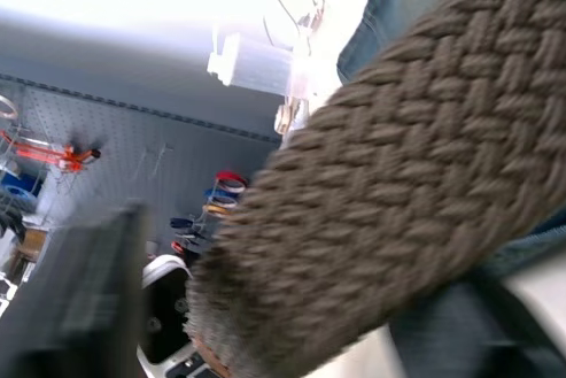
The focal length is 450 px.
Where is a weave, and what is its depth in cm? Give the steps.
Location: (413, 186)
Edge pixels: (354, 79), (492, 251)
Apparent span = √((492 - 354)² + (251 - 79)²) = 221 px
Actual span ≈ 3.2 cm
Distance from the camera = focal length · actual span / apparent span = 450 · 3.2 / 221 = 6.5 cm
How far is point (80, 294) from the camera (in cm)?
6.2
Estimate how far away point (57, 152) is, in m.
1.19
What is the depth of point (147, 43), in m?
0.95
